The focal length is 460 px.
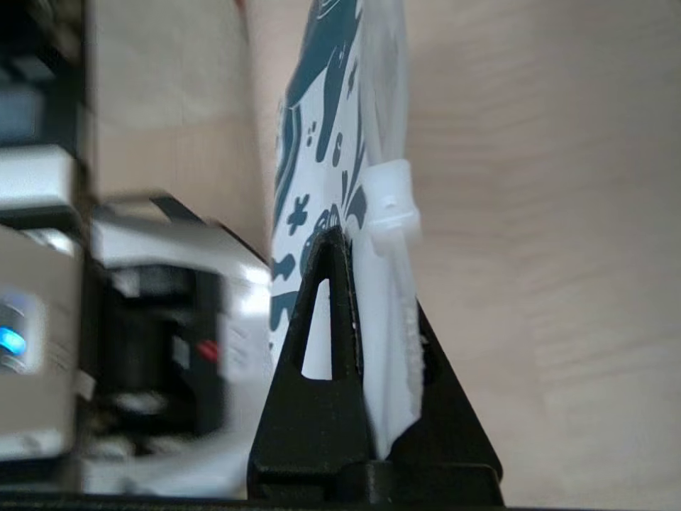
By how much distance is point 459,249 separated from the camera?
247 mm

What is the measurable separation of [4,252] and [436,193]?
31.3cm

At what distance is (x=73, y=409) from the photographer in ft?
1.297

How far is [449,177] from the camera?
10.12 inches

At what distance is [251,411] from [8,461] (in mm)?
392

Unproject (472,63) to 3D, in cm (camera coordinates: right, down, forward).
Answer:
(7.7, -11.3, 27.4)

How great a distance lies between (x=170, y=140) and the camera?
116.3 cm

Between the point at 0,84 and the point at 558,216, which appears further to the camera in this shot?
the point at 0,84

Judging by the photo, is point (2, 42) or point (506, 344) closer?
point (506, 344)

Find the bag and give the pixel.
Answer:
(314, 142)

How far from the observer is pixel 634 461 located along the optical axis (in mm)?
221

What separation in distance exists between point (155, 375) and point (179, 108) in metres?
0.734

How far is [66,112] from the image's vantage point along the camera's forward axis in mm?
454

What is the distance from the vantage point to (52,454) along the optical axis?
376 millimetres

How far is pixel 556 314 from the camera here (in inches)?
9.39

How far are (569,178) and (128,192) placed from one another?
1.105 metres

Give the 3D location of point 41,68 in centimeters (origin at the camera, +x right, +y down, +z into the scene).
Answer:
(-32.1, -20.1, 46.6)

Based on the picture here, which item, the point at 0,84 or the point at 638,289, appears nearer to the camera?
the point at 638,289
